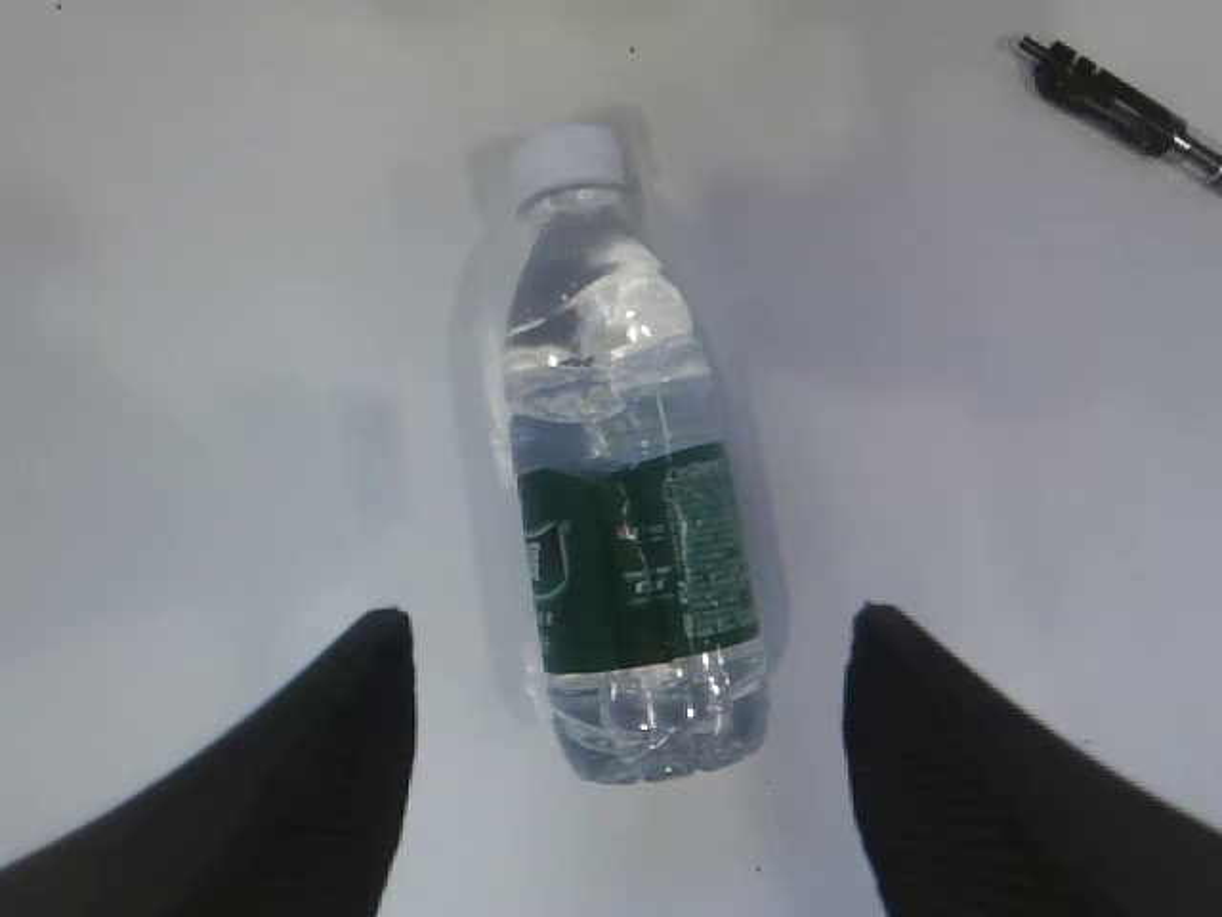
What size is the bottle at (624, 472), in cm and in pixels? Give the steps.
True span ≈ 17.6 cm
Edge pixels: (572, 124), (671, 776)
Span in the image = √((671 - 572)² + (776 - 124)²) = 659 px
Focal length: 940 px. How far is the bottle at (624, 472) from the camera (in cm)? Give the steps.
Distance = focal length × true span / span in the image = 940 × 17.6 / 659 = 25.1 cm
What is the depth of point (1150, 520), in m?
0.30
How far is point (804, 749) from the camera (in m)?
0.29
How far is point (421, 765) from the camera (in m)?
0.29
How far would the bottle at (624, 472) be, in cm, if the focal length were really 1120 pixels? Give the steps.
Distance = focal length × true span / span in the image = 1120 × 17.6 / 659 = 29.9 cm
